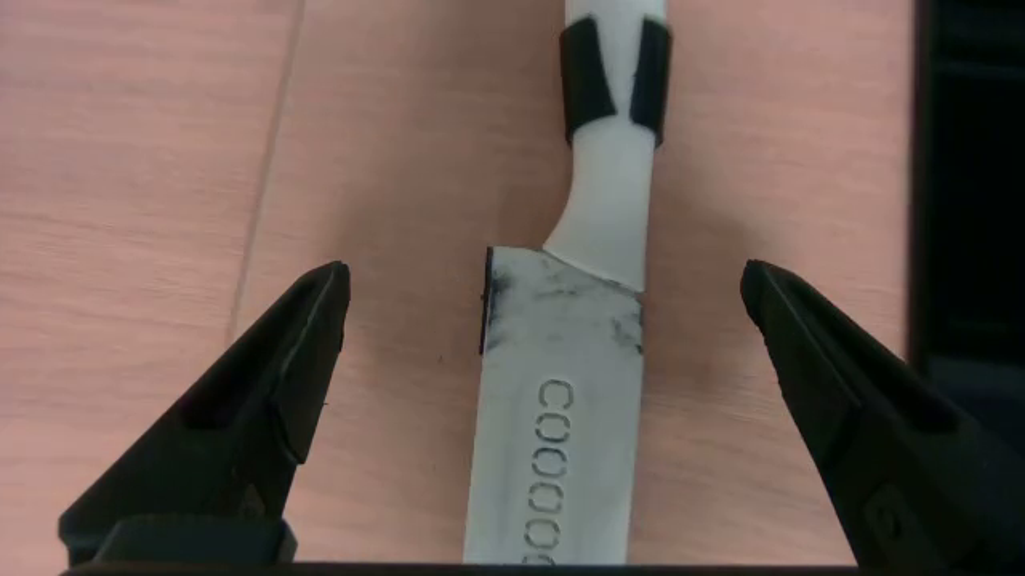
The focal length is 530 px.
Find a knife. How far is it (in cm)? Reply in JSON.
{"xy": [564, 288], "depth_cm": 15.0}
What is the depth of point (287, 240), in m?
0.183
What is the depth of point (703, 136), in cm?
18.3
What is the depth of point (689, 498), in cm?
16.3
